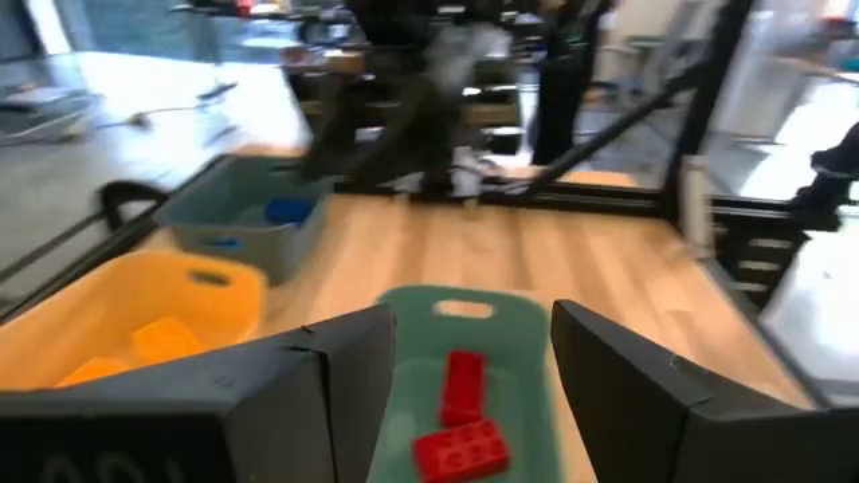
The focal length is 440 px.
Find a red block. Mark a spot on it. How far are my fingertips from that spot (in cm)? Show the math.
Where the fingertips would meet: at (474, 321), depth ~ 11.0 cm
Red block: at (463, 376), depth ~ 36.2 cm
Ahead = object depth - fingertip depth = 36.2 - 11.0 = 25.2 cm
Right of the fingertips ~ 1.5 cm
Down from the fingertips ~ 9.0 cm
Distance = sqrt(ahead**2 + right**2 + down**2) = sqrt(25.2**2 + 1.5**2 + 9.0**2) = 26.8 cm
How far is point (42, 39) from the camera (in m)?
3.74
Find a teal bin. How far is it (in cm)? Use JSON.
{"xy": [508, 336], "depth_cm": 37.8}
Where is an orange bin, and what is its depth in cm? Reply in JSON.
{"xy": [165, 306], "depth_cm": 40.8}
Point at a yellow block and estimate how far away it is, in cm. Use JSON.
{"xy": [165, 341], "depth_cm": 37.3}
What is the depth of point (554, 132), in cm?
205.8
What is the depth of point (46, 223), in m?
2.09
